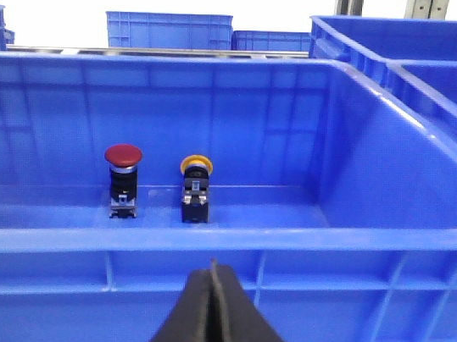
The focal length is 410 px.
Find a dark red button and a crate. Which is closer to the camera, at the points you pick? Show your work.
Dark red button: pixel (124, 156), depth: about 41.9 cm
Crate: pixel (135, 30), depth: about 123.6 cm
Comparison: 41.9 < 123.6
Answer: dark red button
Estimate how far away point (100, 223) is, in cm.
44.0
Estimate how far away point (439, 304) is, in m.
0.205
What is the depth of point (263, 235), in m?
0.181
